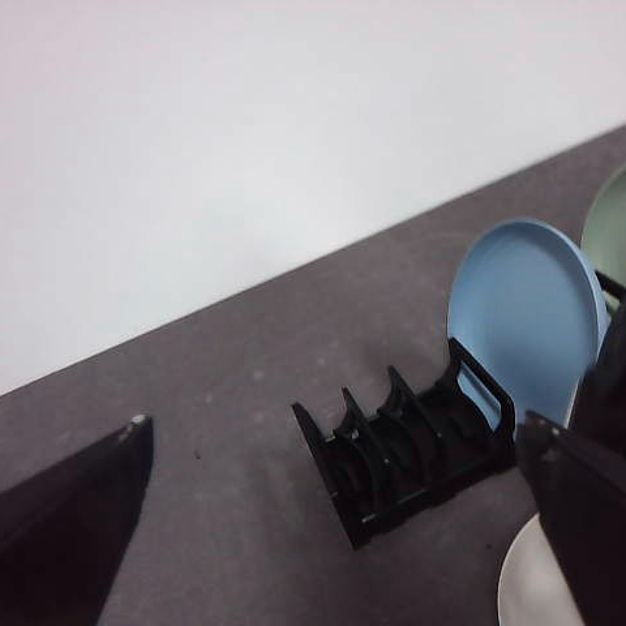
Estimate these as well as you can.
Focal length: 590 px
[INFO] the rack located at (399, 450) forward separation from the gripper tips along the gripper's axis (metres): 0.369
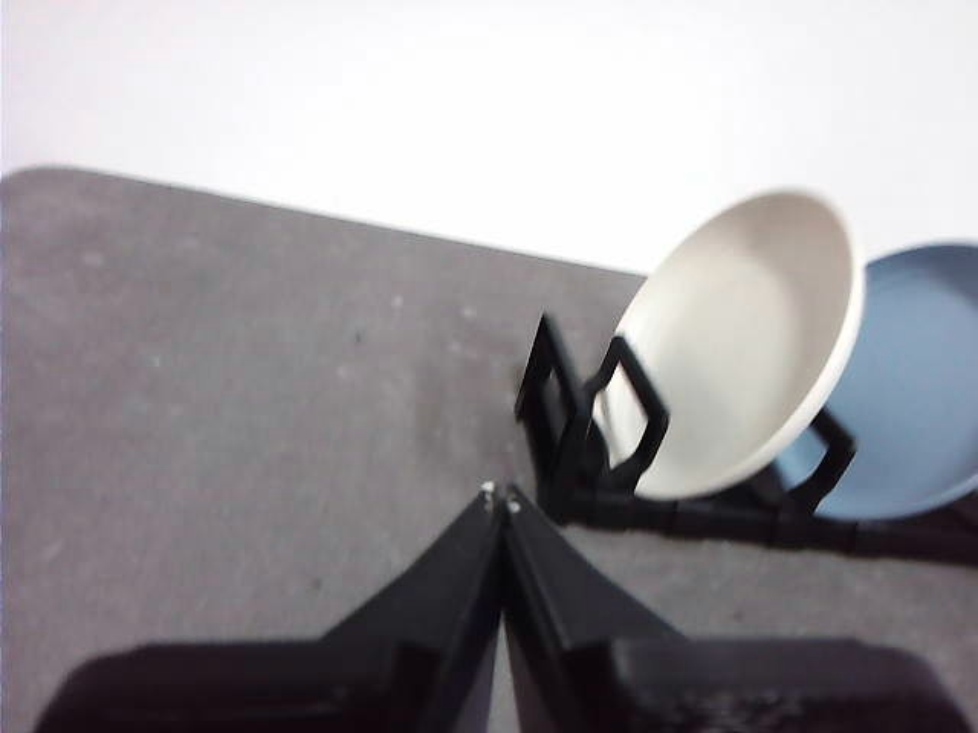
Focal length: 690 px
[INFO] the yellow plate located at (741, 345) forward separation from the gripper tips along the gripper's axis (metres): 0.289
